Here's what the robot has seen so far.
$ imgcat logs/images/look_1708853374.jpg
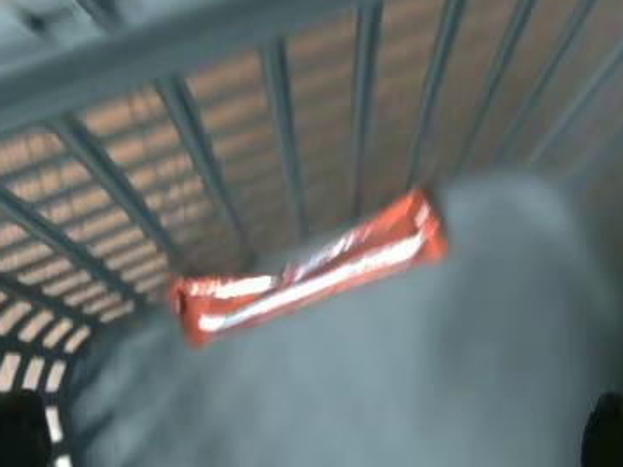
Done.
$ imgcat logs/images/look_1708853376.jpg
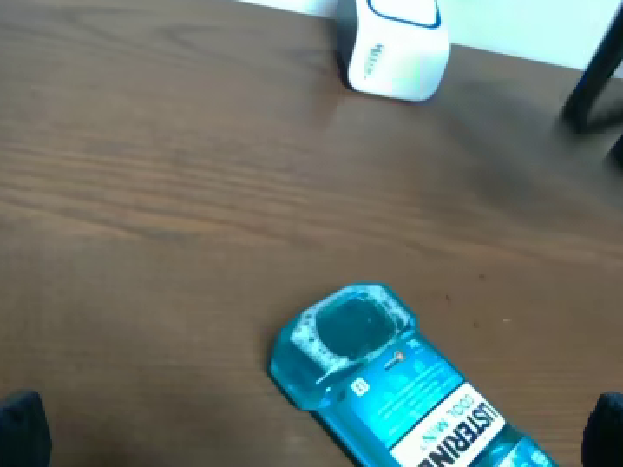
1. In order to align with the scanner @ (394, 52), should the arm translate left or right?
Right
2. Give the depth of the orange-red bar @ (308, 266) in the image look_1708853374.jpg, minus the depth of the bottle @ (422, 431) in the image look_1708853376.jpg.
5.4 in
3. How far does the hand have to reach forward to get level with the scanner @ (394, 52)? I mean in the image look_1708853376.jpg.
16.6 in
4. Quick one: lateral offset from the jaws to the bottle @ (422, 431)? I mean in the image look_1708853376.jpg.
1.8 in to the right
